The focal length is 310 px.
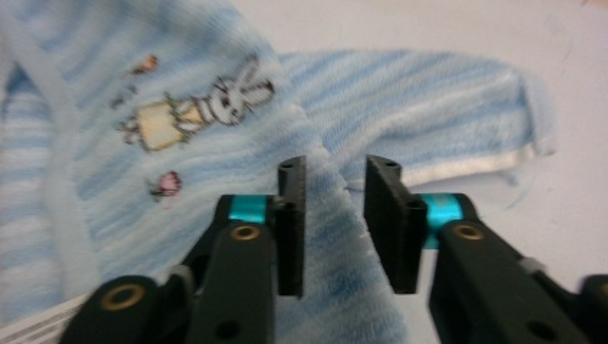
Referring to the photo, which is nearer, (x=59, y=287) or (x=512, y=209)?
(x=59, y=287)

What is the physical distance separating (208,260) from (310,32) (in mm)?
188

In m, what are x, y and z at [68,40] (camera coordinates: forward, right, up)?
(0.164, -0.125, 0.069)

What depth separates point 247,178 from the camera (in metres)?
0.124

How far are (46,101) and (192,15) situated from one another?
0.091m

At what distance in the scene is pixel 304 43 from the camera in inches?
8.18

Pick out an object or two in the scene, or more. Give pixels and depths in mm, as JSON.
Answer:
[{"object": "white hem", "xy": [466, 166], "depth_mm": 144}]

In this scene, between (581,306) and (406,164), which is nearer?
(581,306)

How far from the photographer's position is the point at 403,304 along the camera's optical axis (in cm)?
10.7

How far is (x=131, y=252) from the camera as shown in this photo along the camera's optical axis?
0.366ft

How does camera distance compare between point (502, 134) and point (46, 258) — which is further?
point (502, 134)

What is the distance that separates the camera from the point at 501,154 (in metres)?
0.145

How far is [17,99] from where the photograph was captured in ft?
0.527

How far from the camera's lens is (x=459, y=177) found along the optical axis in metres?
0.144

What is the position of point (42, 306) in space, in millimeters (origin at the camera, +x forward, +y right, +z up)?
(103, -87, -45)

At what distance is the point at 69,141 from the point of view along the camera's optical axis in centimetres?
14.9

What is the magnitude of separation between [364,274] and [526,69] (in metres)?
0.179

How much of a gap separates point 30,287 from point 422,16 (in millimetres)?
259
